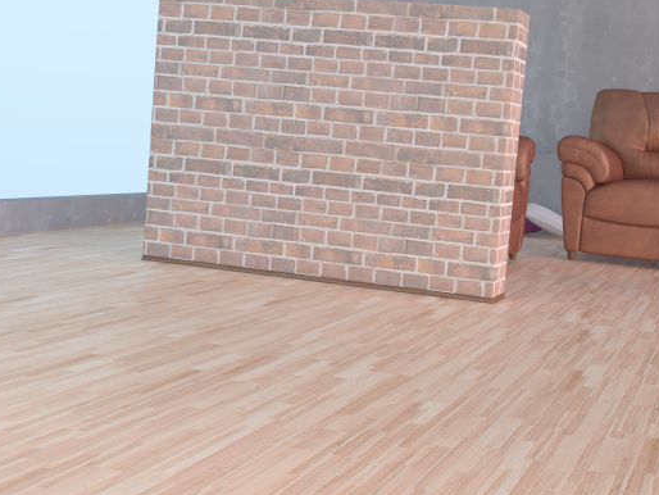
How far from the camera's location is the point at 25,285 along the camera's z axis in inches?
147

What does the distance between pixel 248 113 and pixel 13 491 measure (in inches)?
109

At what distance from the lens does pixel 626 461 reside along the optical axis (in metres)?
2.12

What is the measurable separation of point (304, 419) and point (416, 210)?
78.0 inches

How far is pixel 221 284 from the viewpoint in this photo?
407cm

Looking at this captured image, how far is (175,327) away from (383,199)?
126 cm

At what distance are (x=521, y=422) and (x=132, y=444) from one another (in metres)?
0.81

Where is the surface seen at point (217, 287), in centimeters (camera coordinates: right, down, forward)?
(-38, 14, 397)

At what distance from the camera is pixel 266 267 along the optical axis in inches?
173

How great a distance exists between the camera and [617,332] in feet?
11.9

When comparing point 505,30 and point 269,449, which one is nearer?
point 269,449

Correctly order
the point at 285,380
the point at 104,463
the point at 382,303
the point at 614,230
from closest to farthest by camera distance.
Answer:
the point at 104,463, the point at 285,380, the point at 382,303, the point at 614,230

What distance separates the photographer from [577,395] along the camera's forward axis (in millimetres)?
2661

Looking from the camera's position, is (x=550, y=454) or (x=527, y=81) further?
(x=527, y=81)

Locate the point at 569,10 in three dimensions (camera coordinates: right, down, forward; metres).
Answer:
(1.60, -1.58, 7.49)

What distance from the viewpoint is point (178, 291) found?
12.5 ft

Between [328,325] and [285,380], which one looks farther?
[328,325]

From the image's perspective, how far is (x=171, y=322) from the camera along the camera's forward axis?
3.25 metres

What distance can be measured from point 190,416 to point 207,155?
230 centimetres

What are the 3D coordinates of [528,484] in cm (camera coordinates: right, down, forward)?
(34, 41, 194)

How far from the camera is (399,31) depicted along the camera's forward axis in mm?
4141

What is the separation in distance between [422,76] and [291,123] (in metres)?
0.54

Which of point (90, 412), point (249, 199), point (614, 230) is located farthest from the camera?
point (614, 230)
